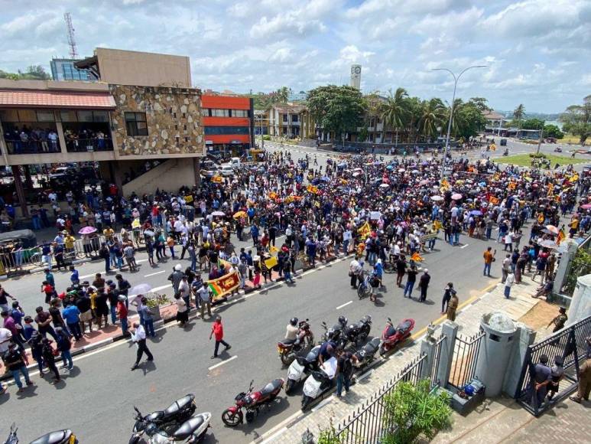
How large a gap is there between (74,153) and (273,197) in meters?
14.3

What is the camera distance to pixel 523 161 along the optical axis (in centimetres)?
5625

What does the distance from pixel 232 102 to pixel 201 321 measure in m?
52.3

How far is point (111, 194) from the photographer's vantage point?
2819 centimetres

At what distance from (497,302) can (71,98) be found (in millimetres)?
27461

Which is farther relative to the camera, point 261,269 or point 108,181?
point 108,181

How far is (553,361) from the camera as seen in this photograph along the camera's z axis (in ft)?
27.6

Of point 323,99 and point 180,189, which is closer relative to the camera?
point 180,189

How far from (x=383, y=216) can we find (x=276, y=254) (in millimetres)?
8931

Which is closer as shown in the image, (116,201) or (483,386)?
(483,386)

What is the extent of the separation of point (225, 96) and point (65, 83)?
118ft

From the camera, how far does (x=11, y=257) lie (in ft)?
54.0

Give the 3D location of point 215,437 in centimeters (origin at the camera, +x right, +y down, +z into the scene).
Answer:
(-179, 479, 788)

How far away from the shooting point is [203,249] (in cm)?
1652

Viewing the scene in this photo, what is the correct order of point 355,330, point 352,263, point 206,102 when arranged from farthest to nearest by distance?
point 206,102 > point 352,263 > point 355,330

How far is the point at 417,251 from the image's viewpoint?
19000 mm

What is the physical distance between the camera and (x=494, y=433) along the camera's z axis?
23.2ft

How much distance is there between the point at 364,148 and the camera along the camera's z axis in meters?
67.4

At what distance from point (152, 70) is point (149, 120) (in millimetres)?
3970

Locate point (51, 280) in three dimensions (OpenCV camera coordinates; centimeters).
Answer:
(-915, 219, 1330)

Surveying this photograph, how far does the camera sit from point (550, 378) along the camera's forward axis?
7.41 metres

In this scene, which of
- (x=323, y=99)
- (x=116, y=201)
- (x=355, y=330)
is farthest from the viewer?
(x=323, y=99)

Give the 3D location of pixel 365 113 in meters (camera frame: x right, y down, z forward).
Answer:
(13.45, -20.91, 68.50)
